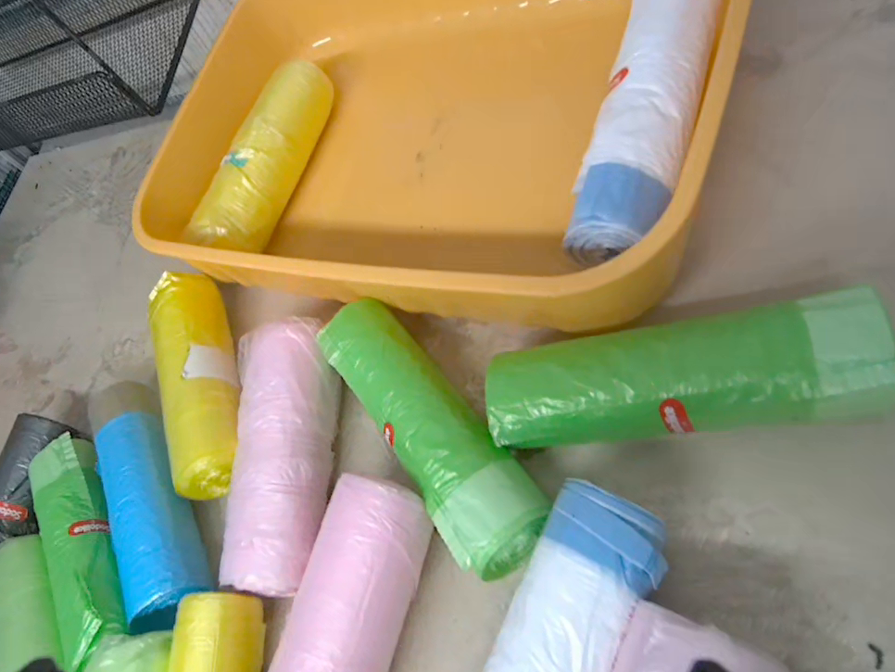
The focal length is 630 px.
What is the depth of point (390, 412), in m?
0.304
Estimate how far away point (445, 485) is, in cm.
27.6
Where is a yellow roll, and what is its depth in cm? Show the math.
Location: (237, 213)
Edge pixels: (232, 143), (299, 179)
Apparent size = √((299 - 232)² + (179 - 143)²) = 76 px
Actual size ≈ 5.1 cm
Depth = focal length × actual size / apparent size = 630 × 5.1 / 76 = 42.3 cm
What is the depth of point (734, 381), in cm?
23.7
